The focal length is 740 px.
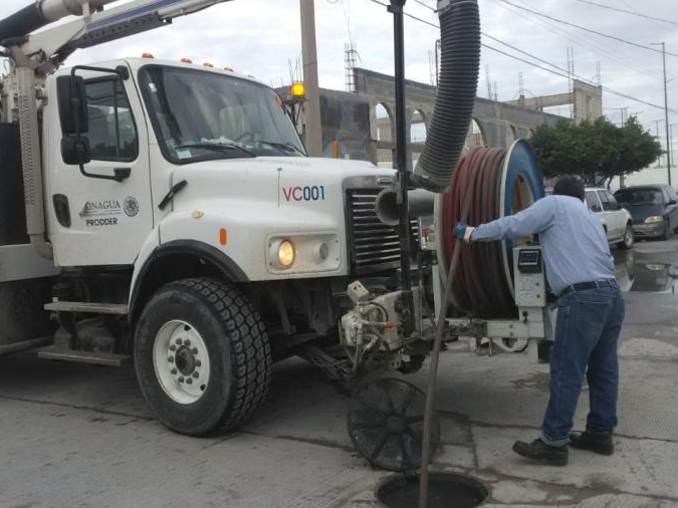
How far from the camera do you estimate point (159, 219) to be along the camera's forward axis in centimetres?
563

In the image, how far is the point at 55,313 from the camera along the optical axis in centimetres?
647

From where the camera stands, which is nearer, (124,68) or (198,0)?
(124,68)

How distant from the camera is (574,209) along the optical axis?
4.78 metres

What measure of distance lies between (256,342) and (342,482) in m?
1.16

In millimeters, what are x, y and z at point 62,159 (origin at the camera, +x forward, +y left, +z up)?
(5864, 2183, 750)

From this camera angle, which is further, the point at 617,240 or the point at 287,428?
the point at 617,240

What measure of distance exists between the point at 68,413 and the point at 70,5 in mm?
3976

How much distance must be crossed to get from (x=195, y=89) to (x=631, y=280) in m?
10.2

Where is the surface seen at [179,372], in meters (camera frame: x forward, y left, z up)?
(5.45, 1.17, -0.87)

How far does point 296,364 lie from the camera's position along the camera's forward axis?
7983 millimetres

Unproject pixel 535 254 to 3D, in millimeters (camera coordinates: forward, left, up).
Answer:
(4813, -1274, -3)

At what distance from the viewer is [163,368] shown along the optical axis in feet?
18.1

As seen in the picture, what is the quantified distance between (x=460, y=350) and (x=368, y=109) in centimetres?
1653

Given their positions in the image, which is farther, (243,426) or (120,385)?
(120,385)

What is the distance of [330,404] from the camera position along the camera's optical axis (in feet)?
20.6

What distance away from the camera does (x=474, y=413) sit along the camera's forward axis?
5785mm

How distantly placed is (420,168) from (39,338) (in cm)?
403

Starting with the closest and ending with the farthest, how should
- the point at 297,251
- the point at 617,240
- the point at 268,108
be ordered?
1. the point at 297,251
2. the point at 268,108
3. the point at 617,240

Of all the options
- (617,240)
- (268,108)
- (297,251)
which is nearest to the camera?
(297,251)

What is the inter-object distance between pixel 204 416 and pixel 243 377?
461 mm

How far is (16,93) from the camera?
6608 mm

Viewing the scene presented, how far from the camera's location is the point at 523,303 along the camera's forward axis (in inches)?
189
